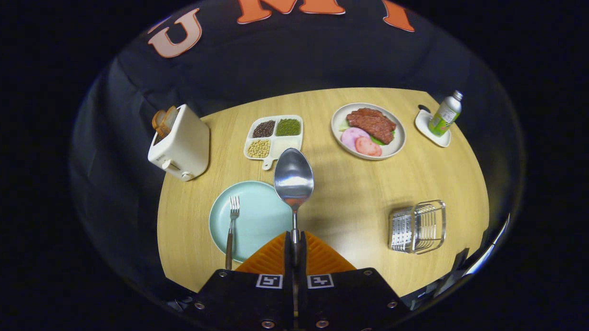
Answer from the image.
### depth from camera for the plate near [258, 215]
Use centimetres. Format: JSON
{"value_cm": 31.6}

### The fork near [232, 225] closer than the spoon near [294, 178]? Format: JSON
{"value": false}

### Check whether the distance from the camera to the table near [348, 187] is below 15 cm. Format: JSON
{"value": false}

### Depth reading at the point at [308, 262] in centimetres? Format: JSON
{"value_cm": 8.3}

